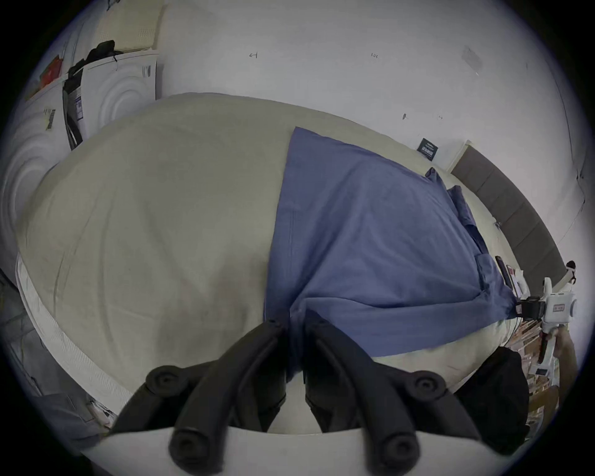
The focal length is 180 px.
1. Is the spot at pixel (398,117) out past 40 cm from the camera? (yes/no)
Yes
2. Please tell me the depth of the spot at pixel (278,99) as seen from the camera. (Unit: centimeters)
80.3 cm
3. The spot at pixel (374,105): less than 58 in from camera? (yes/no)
Yes
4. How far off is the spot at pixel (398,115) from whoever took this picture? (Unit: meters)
0.815 m
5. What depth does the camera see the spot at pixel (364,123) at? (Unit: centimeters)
88.8 cm
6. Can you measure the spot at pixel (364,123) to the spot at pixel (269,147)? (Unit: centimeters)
92.3 cm
